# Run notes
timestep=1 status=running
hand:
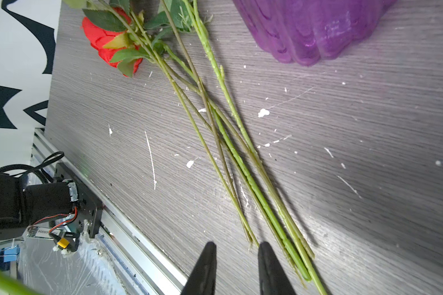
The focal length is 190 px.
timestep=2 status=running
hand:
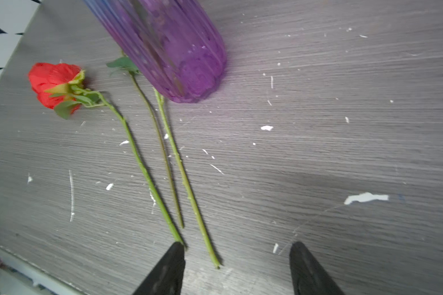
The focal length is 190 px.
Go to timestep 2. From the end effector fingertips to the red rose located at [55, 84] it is 40.3 centimetres.
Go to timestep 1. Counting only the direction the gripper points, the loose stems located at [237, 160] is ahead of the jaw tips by 9.9 centimetres.
